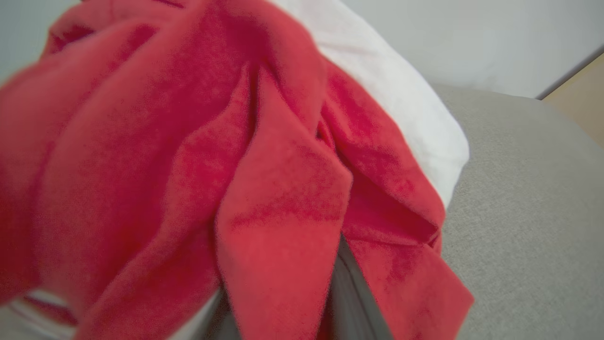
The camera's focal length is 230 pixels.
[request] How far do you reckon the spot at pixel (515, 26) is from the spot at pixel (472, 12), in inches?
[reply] About 4.0 inches
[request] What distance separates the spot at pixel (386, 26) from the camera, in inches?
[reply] About 13.4 inches
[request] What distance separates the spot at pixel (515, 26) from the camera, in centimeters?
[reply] About 36.0 centimeters
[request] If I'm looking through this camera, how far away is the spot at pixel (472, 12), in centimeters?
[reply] About 33.4 centimeters
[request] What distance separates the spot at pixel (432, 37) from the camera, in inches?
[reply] About 14.3 inches
